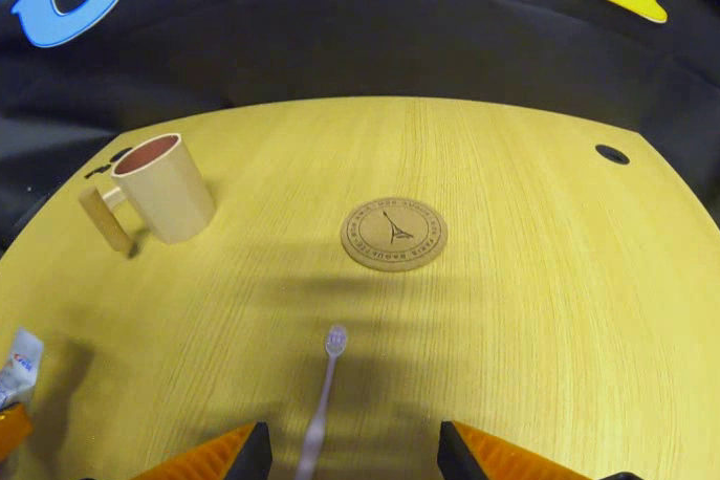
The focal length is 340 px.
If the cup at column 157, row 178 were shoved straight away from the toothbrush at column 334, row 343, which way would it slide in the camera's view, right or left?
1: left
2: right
1
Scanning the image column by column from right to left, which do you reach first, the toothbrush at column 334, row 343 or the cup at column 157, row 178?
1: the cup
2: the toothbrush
2
